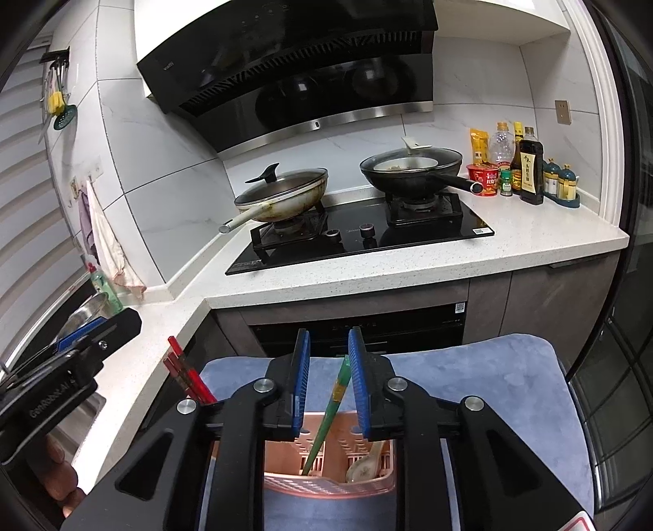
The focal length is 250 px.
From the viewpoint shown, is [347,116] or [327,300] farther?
[347,116]

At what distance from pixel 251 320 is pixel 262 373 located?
24.9 cm

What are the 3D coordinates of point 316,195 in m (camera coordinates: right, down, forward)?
(-0.035, -0.238, 0.738)

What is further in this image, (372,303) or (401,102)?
(401,102)

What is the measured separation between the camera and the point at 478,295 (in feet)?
1.757

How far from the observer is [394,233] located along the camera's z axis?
65.6 centimetres

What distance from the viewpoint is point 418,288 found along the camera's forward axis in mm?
544

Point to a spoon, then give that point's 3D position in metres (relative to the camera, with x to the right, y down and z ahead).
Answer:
(365, 464), at (0.045, 0.224, 0.236)

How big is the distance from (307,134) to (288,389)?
102.0 cm

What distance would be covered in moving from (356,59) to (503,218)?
66.8cm

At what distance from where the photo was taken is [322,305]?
0.603 meters

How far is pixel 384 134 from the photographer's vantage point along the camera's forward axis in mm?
865

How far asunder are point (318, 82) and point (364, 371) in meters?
0.889

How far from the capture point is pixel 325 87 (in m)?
0.682

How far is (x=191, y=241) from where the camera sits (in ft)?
2.574

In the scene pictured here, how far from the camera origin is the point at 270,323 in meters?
0.665

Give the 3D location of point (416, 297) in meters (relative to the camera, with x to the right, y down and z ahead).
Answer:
(0.204, 0.053, 0.559)

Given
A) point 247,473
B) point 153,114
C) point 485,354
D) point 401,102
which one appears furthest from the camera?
point 401,102
